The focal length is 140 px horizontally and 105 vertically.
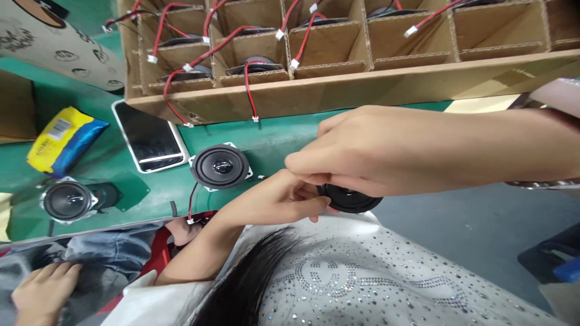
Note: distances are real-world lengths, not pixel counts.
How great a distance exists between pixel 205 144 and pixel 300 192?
6.43 inches

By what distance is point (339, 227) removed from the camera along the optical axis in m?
0.23

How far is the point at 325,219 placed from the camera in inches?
9.17

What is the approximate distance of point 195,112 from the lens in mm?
168

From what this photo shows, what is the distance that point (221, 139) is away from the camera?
8.07 inches

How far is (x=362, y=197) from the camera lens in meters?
0.16

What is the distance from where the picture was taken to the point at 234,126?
204 mm

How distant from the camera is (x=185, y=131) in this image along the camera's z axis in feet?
0.68

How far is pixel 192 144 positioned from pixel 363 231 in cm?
31.1

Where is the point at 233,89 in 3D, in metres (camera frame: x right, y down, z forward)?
(-0.051, -0.089, 0.129)

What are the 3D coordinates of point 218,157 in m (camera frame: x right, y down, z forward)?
(-0.088, -0.010, 0.174)

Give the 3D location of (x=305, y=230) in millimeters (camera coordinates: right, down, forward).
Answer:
(26, 145, 228)

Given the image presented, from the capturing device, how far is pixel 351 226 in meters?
0.23

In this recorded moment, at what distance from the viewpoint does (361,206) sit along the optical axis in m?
0.16
